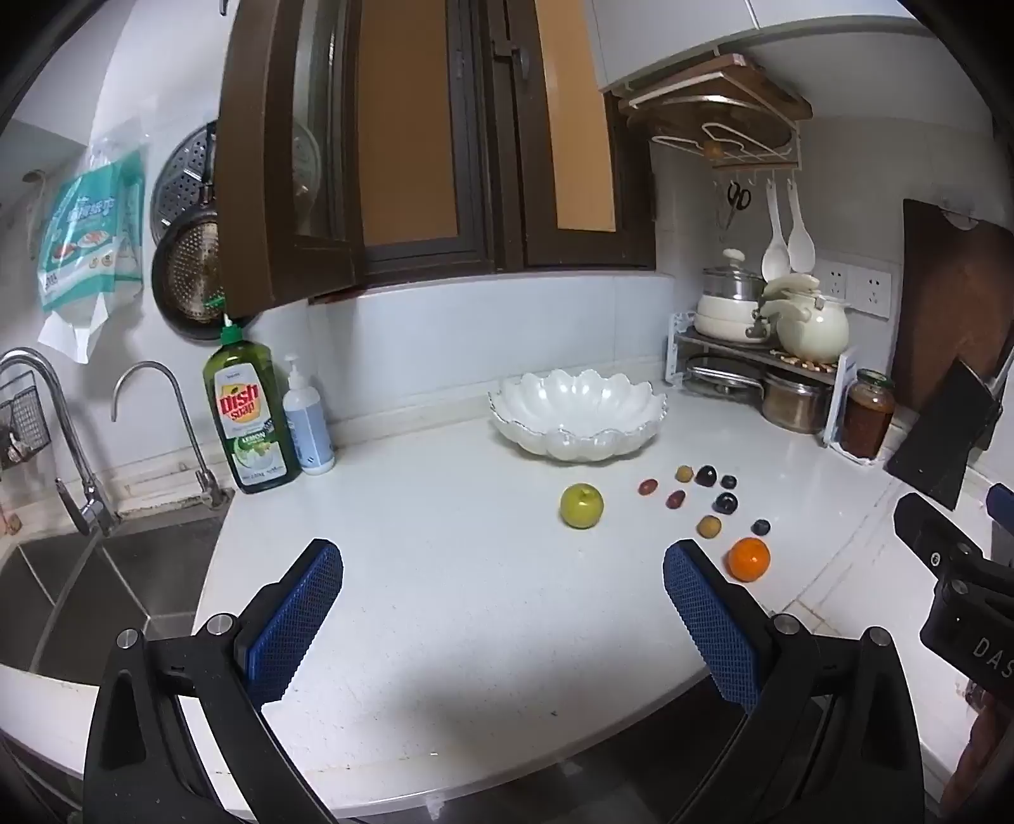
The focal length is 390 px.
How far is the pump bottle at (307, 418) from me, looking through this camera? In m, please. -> About 0.520 m
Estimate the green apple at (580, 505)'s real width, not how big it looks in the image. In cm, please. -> About 4.8 cm
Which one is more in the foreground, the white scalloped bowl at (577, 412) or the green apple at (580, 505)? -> The green apple
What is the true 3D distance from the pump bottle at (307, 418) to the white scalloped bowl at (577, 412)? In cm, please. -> About 45.3 cm
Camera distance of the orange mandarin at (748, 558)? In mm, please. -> About 303 mm
